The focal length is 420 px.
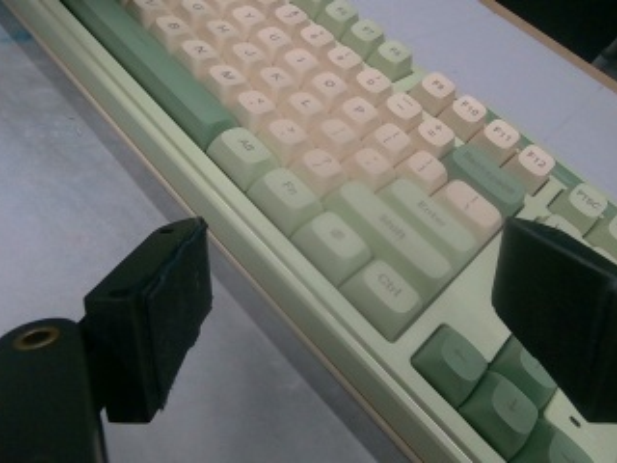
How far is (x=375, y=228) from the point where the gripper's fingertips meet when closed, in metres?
0.033

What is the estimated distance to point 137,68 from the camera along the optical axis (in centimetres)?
16.7

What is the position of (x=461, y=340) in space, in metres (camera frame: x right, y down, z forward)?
(0.047, 0.033, 0.126)

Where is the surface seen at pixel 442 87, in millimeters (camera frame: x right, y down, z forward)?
(64, -68, 197)

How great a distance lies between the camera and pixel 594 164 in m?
0.272

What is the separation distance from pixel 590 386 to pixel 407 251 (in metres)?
0.074

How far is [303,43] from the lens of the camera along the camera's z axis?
20.0cm

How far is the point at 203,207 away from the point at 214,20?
3.94 inches

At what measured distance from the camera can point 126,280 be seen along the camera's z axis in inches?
2.78

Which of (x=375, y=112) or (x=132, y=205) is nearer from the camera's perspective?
(x=132, y=205)

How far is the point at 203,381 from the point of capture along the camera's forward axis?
12.7 cm

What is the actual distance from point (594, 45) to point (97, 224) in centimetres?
169.1

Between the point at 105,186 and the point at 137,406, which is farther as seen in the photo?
the point at 105,186

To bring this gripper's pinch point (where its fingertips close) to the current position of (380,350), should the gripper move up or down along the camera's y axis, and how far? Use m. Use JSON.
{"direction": "down", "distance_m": 0.029}

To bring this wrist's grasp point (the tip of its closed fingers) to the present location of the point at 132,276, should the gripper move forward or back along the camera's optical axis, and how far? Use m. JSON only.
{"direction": "back", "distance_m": 0.041}

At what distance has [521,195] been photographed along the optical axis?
0.167 meters

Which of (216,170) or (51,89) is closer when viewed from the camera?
(216,170)

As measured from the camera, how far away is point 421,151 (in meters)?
0.172

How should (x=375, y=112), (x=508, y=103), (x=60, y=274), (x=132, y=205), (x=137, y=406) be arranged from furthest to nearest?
1. (x=508, y=103)
2. (x=375, y=112)
3. (x=132, y=205)
4. (x=60, y=274)
5. (x=137, y=406)

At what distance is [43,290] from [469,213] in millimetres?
148

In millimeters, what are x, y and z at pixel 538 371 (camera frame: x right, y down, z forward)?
(70, 43, 125)

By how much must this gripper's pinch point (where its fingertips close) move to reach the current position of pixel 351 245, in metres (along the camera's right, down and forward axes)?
(0.002, -0.002, 0.024)

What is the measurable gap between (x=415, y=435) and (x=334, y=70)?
0.154 meters

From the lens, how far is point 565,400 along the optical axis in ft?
0.415

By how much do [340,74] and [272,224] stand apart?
3.56 inches

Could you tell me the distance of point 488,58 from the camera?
32.6 centimetres

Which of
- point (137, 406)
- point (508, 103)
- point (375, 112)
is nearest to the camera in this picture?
point (137, 406)
